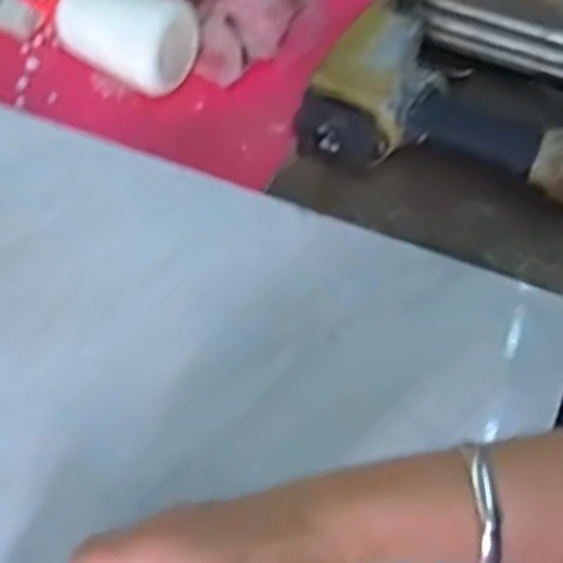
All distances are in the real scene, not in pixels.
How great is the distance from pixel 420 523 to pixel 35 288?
27.5 centimetres

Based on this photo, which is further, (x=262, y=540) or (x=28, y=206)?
(x=28, y=206)

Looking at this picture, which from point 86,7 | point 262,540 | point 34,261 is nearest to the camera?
point 262,540

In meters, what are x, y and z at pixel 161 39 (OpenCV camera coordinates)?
(-0.083, -0.167, 0.585)

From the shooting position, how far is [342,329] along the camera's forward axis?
51.4 cm

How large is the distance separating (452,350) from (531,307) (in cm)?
5.4

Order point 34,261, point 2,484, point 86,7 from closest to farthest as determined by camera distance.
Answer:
point 2,484 < point 34,261 < point 86,7

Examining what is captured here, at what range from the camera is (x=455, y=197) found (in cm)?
56.6

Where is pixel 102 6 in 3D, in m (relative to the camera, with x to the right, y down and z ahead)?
(-0.125, -0.191, 0.586)

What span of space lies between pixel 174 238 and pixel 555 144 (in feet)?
0.777

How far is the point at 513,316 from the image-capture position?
1.677 ft

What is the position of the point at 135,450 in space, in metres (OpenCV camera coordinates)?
(-0.085, 0.098, 0.483)

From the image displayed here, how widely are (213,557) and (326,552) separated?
4.9cm

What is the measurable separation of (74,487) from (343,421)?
0.159 metres

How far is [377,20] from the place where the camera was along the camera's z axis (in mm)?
569

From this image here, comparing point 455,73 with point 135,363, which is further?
point 455,73

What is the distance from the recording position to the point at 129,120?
1.984 feet

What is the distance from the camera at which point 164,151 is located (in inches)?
23.24

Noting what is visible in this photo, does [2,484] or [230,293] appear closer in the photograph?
[2,484]

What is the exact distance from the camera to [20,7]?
65.9 centimetres

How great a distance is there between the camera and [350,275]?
528mm

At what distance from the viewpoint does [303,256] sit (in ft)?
1.756

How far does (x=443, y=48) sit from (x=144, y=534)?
39.0 centimetres
